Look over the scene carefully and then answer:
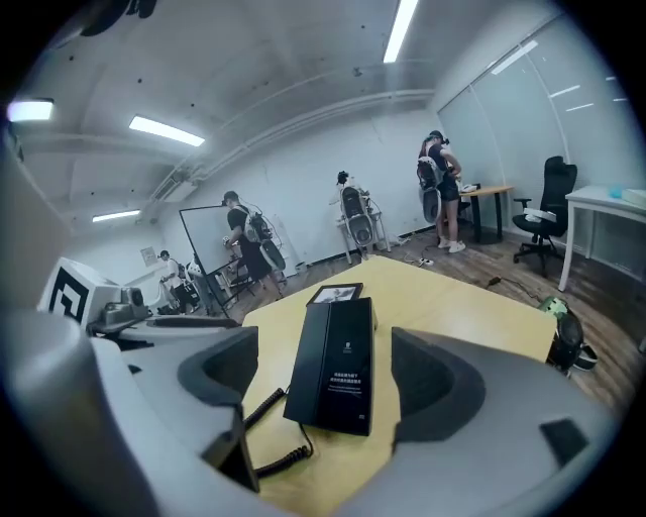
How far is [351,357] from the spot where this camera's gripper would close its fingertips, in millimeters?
119

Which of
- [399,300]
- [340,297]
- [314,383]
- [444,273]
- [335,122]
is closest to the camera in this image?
[314,383]

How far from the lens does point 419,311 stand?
28.4cm

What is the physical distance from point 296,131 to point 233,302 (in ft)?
12.268

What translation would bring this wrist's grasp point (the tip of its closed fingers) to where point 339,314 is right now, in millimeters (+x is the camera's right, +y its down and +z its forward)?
(35, 41, 129)

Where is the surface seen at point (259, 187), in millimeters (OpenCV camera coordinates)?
(-1350, -1496, 2993)

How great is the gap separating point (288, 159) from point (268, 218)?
131.9cm

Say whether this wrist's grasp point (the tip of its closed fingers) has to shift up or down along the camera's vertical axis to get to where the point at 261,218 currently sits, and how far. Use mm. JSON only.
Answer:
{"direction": "up", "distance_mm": 558}

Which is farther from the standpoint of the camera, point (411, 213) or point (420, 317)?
point (411, 213)

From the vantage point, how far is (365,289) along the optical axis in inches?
17.48

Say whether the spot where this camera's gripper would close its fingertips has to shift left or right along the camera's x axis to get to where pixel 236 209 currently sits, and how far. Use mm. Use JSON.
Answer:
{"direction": "left", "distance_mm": 1104}

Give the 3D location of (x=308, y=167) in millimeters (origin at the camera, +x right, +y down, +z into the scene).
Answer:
(-283, -1804, 2808)

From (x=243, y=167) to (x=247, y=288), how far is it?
2.703 meters

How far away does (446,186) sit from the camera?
151.4 centimetres

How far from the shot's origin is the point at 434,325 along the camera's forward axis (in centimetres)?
23.4

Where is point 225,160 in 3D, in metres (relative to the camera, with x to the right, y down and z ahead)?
(-1.990, -1.986, 2.515)

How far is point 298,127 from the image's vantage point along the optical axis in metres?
2.327

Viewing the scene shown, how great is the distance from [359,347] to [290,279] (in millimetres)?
3036

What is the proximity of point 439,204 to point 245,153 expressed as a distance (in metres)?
3.496

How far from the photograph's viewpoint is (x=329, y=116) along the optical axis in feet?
7.313

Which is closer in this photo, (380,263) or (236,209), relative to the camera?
(380,263)

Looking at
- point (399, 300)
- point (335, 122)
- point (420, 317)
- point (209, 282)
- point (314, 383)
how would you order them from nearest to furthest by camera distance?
point (314, 383), point (420, 317), point (399, 300), point (209, 282), point (335, 122)

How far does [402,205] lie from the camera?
109.70 inches

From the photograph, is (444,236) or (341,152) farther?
(341,152)

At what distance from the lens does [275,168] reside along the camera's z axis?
285.9 centimetres

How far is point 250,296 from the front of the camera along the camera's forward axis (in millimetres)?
2970

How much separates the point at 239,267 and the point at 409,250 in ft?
10.572
